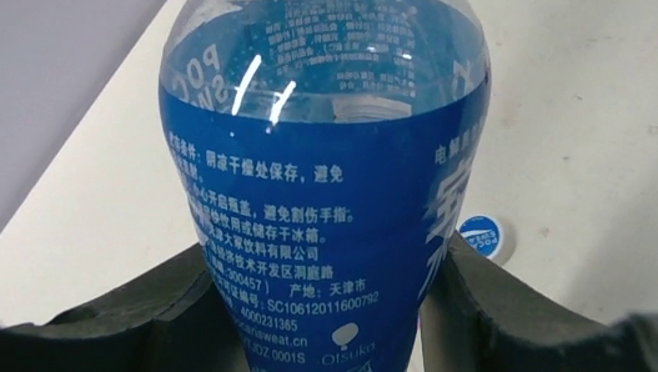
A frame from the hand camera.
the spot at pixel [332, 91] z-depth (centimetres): 7.3
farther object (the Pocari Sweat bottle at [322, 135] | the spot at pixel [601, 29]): spot at pixel [601, 29]
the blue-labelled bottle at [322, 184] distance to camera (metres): 0.074
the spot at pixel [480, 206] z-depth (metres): 0.318
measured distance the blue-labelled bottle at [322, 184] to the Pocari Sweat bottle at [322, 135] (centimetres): 0.7
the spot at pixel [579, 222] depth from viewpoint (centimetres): 28.1
